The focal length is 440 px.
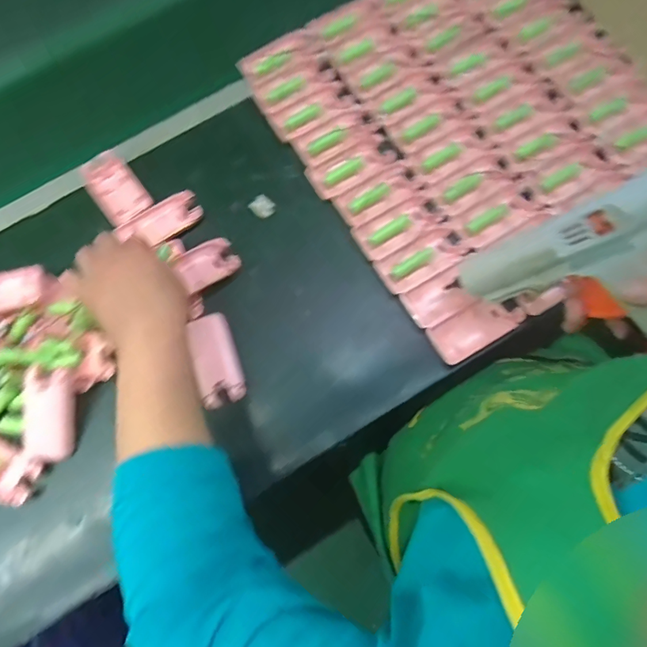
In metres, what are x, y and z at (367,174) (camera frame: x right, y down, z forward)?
(0.051, -0.172, 0.508)

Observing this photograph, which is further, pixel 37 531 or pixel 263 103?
pixel 263 103

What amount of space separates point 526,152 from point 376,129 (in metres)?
0.169

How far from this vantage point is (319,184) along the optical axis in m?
0.502

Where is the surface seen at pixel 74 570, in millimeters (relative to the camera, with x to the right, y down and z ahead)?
(-243, 241, 428)

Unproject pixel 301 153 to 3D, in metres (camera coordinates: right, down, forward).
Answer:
(-0.025, -0.199, 0.514)

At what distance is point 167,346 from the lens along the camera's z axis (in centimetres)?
36.7

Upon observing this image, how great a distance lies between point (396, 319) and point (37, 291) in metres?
0.387

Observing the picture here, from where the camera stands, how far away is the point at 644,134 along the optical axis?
0.471 metres

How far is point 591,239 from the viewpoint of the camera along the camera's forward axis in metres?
0.339

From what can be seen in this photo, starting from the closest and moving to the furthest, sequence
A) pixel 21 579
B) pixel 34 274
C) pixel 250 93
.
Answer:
pixel 21 579 → pixel 34 274 → pixel 250 93

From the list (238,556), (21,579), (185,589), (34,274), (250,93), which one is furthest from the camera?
(250,93)

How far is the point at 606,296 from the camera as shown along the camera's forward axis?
1.206 feet

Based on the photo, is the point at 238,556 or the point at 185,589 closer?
the point at 185,589

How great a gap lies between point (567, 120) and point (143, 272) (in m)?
0.475

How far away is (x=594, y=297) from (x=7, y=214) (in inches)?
24.41

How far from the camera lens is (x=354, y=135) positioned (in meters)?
0.526

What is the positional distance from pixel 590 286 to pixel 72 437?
510mm

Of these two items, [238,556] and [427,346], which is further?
[427,346]

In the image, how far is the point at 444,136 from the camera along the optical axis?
0.517 meters

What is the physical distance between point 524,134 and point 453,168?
13.5 centimetres

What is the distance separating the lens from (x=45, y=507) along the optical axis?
447 mm

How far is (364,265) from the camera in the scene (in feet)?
1.564
